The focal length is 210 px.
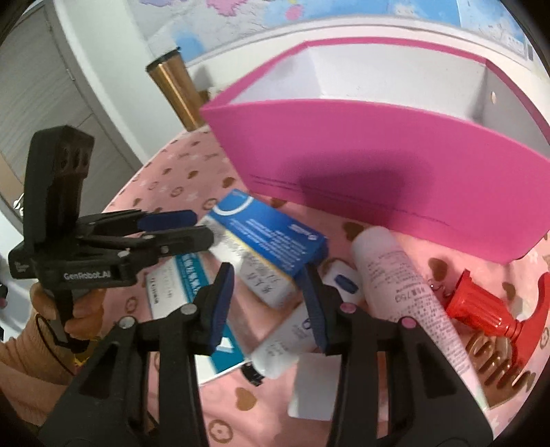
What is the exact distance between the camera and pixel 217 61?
40.2 cm

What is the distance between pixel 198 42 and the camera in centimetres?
37.0

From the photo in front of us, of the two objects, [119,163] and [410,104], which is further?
[119,163]

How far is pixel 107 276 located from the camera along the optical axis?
9.0 centimetres

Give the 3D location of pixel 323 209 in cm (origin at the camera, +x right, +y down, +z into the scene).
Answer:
(5.1, -0.5, 18.4)

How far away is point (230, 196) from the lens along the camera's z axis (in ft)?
0.653

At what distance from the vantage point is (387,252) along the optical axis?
114 mm

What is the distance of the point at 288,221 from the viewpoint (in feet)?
0.522

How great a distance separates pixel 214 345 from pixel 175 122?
0.915 m

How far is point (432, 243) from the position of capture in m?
0.130

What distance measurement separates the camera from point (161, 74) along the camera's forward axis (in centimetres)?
32.1

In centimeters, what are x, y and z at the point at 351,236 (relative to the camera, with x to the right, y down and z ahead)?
(7.0, 1.7, 16.2)

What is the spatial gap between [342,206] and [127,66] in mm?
974

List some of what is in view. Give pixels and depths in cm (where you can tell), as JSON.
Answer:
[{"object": "open pink box", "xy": [378, 165], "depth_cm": 10.9}, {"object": "brown comb", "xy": [495, 364]}, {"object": "red trigger cap", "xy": [481, 303]}, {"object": "small white tube", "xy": [285, 340], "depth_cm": 11.1}, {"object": "white card", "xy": [313, 389], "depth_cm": 7.8}, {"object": "large white tube", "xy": [402, 285], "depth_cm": 9.2}]

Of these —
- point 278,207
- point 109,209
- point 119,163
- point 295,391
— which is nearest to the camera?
point 295,391

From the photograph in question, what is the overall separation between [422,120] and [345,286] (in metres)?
0.112

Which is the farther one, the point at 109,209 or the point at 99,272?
the point at 109,209

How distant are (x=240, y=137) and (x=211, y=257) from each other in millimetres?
112
